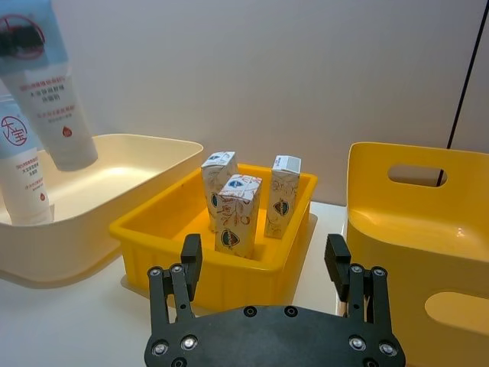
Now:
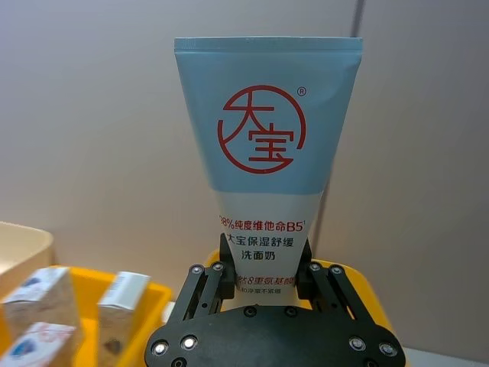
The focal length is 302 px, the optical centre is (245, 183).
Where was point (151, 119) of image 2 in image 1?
[292, 26]
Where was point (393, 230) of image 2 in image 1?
out of view
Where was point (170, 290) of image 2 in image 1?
[316, 177]
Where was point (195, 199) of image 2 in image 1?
[331, 99]
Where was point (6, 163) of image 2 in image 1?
[164, 85]
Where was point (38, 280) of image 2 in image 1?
[219, 157]
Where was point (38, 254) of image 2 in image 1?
[198, 154]
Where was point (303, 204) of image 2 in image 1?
out of view
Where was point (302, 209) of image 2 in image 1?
out of view
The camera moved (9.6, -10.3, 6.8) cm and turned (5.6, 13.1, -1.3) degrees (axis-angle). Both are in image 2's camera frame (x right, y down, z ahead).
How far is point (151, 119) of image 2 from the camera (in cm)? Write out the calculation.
Match in image 1: (292, 26)
Lens distortion: small
With the camera's turn undone = (292, 26) rotated by (-5.6, -13.1, 1.3) degrees = (225, 63)
Disparity in x = 225 − 151 = 74 px
Pixels from centre = 225 − 245 = -20 px
Depth = (focal length × move right − pixels from centre × move ahead) ÷ disparity = (302 × 9.6 − (-20) × 6.8) ÷ 74 = (2899.2 − (-136)) ÷ 74 = 3035.2 ÷ 74 = 41.0 cm
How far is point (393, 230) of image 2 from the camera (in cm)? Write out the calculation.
Match in image 1: out of view, so can't triangulate
Depth by eye ≈ 39.3 cm
